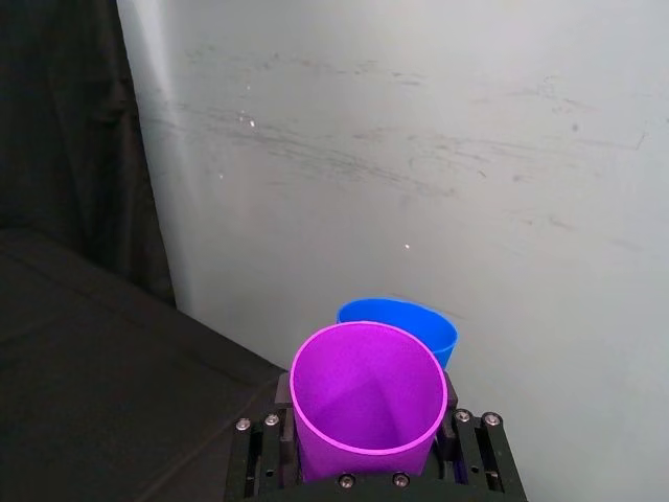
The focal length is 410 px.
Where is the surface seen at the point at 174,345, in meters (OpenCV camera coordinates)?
(-0.178, 0.105, 0.456)

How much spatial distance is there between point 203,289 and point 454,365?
60.9 cm

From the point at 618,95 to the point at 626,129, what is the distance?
0.037 m

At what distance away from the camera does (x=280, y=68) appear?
0.658 metres

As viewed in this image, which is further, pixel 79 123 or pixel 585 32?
pixel 79 123

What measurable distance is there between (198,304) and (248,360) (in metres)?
0.639

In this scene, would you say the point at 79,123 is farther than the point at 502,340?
Yes

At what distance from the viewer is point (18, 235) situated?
670 millimetres

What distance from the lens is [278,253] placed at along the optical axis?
0.805 m

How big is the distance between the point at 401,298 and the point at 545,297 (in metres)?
0.216

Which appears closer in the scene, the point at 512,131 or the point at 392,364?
the point at 392,364

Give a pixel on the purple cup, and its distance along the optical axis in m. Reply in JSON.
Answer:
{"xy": [368, 402], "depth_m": 0.171}

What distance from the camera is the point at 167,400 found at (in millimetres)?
386

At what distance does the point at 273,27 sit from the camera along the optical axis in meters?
0.640

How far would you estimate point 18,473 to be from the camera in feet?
1.019

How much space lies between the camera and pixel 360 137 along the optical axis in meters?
0.623

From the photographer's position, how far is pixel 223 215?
856mm

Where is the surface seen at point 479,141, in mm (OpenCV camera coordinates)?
(189, -142, 532)
